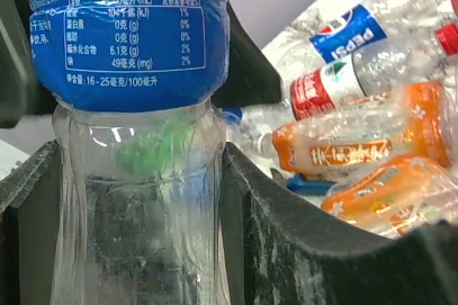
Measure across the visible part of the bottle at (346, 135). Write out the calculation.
Actual size ≈ 17.1 cm
Edges: (274, 145), (449, 122)
Apparent size = √((449 − 274)² + (145 − 122)²) = 177 px
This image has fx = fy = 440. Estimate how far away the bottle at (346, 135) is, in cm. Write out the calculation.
Depth = focal length × actual size ÷ apparent size = 440 × 17.1 ÷ 177 = 42.5 cm
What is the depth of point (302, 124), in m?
0.483
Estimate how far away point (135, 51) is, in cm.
11.4
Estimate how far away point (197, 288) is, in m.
0.126
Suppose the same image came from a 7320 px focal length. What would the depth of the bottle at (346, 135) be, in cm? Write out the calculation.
Depth = focal length × actual size ÷ apparent size = 7320 × 17.1 ÷ 177 = 707.2 cm
